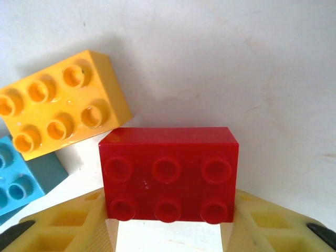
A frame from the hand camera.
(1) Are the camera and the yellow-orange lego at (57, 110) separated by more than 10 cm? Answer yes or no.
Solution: no
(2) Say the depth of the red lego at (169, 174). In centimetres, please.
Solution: 7.2 cm
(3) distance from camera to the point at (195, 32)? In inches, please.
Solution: 3.5 in
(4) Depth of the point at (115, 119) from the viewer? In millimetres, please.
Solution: 80 mm
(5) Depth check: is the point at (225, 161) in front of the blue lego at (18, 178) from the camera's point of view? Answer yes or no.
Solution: yes
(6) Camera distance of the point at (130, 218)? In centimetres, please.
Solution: 7.6 cm
